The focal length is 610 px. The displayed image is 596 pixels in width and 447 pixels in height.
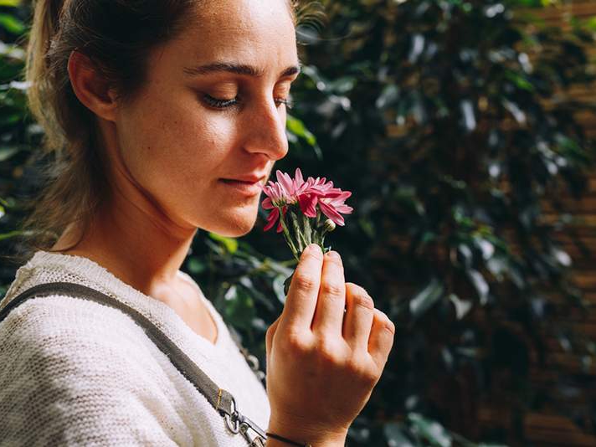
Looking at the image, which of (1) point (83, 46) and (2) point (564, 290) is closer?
(1) point (83, 46)

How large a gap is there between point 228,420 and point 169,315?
14 centimetres

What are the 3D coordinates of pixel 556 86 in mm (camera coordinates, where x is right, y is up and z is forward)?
(873, 463, 2050)

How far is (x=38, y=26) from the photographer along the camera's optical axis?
85cm

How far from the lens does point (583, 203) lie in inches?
77.6

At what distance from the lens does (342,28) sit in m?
1.66

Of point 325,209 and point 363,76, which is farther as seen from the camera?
point 363,76

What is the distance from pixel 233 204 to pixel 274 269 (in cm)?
39

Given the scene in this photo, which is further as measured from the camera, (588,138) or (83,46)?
(588,138)

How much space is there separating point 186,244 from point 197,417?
26 cm

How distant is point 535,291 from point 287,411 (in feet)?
4.28

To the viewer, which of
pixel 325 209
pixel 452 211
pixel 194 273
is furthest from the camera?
pixel 452 211

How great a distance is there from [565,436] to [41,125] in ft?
5.83

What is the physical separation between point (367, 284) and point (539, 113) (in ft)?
2.18

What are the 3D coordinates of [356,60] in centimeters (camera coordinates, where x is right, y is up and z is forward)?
(16, 44, 164)

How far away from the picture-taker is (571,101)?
69.2 inches

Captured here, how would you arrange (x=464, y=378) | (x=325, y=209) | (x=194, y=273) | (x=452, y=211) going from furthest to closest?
(x=464, y=378) → (x=452, y=211) → (x=194, y=273) → (x=325, y=209)

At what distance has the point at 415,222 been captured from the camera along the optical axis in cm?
155

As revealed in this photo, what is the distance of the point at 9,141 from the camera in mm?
1144

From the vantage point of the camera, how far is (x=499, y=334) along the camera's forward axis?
5.37 feet

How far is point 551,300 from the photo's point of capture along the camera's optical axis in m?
1.83

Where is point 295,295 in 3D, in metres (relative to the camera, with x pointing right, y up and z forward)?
(0.00, -0.07, 0.57)

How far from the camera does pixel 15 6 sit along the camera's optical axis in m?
1.44
